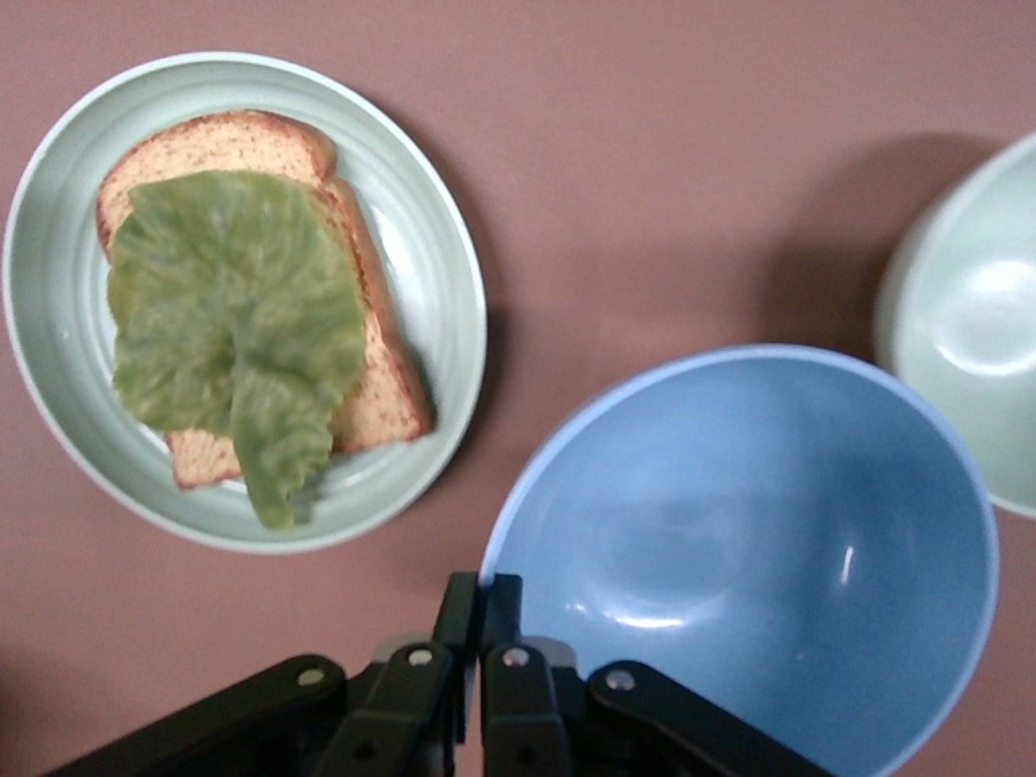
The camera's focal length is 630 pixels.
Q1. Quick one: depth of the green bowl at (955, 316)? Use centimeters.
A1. Roughly 24.1 cm.

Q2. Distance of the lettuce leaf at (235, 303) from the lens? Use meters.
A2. Roughly 0.242 m.

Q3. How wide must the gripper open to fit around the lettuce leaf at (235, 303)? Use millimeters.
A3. Roughly 105 mm.

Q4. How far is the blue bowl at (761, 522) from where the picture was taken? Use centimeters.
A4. Roughly 19.6 cm.

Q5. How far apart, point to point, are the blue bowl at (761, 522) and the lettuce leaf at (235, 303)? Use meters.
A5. Roughly 0.206 m.

